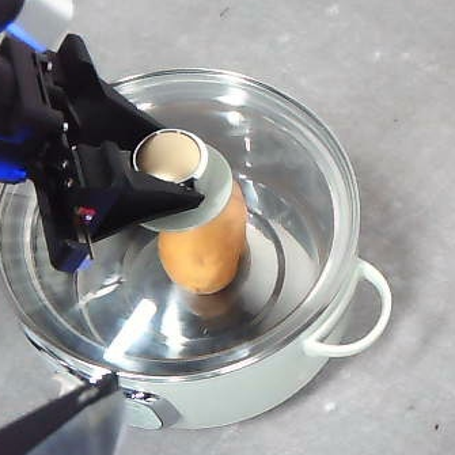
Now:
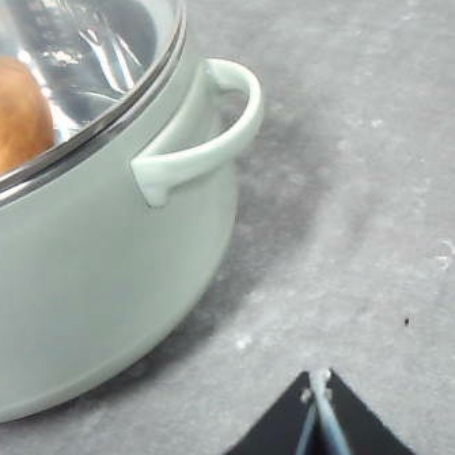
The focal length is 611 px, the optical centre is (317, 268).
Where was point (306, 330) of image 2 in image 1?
[370, 411]
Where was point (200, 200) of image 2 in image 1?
[331, 337]
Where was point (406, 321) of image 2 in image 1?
[436, 427]
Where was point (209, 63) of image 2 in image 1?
[363, 264]
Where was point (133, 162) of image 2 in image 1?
[305, 341]
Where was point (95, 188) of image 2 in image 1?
[281, 357]
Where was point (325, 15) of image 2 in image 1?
out of view
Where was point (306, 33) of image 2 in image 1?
[438, 131]
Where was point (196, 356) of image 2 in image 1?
[297, 406]
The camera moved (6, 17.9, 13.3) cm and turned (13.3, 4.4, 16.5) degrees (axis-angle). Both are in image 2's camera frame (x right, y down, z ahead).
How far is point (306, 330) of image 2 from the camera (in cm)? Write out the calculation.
Same point in image 1: (370, 411)
Lens distortion: small
Without the rotation = (370, 411) rotated by (-13.3, -4.4, -16.5) degrees = (389, 552)
Parallax in y = 552 - 330 = 222 px
Pixels from centre = 552 - 268 = 284 px
Depth = (focal length * move down - pixels from centre * move ahead) / parallax = (611 * 17.9 - 284 * 13.3) / 222 = (10936.9 - 3777.2) / 222 = 7159.7 / 222 = 32.3 cm
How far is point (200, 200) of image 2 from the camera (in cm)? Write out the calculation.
Same point in image 1: (331, 337)
Lens distortion: small
Without the rotation = (331, 337) rotated by (-13.3, -4.4, -16.5) degrees = (325, 485)
Parallax in y = 485 - 200 = 285 px
Pixels from centre = 485 - 268 = 217 px
Depth = (focal length * move down - pixels from centre * move ahead) / parallax = (611 * 17.9 - 217 * 13.3) / 285 = (10936.9 - 2886.1) / 285 = 8050.8 / 285 = 28.2 cm
